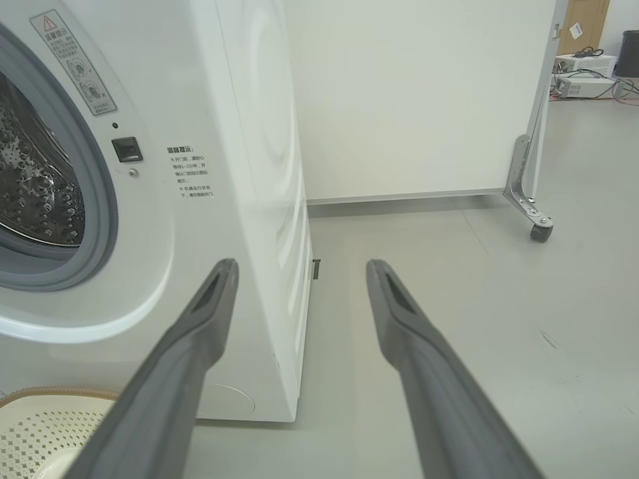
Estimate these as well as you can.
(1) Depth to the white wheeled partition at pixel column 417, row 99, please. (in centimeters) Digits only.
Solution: 95.5
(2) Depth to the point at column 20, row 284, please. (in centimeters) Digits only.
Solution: 37.2
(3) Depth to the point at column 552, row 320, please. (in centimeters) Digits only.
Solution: 68.9
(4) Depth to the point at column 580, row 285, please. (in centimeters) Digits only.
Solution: 76.9
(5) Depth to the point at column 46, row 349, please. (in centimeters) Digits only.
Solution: 40.9
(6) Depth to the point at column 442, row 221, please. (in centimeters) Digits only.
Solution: 108.1
